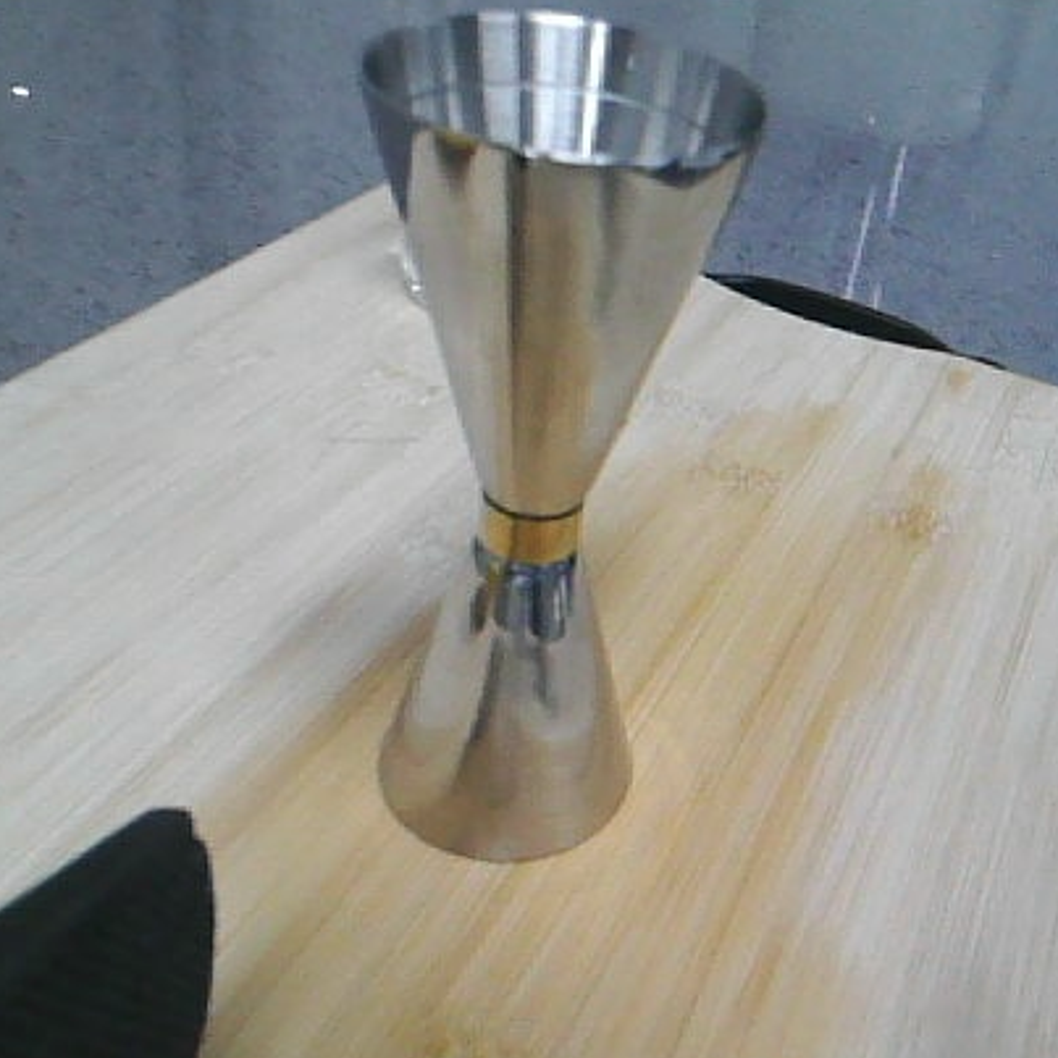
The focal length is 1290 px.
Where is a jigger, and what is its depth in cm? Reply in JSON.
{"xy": [568, 213], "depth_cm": 13.7}
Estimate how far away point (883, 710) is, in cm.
24.5
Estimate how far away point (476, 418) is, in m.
0.164
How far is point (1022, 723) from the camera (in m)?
0.248
